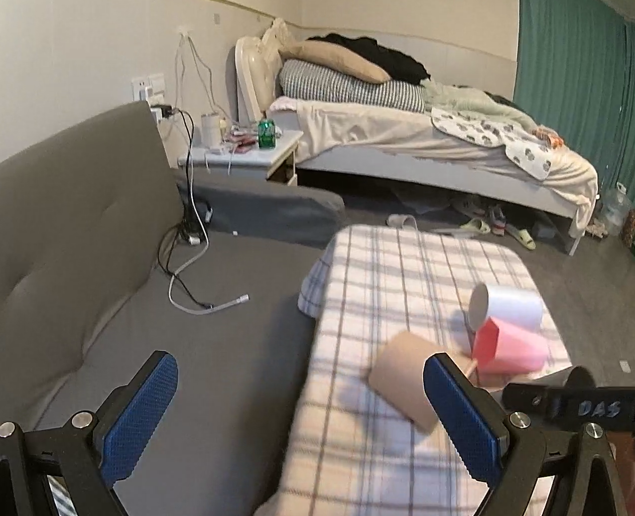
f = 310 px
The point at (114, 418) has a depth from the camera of 6.3 cm.
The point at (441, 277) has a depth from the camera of 49.7 cm.
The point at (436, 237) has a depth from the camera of 60.2 cm.
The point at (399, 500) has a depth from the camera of 21.9 cm.
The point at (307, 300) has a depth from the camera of 67.1 cm.
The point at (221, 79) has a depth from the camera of 127.5 cm.
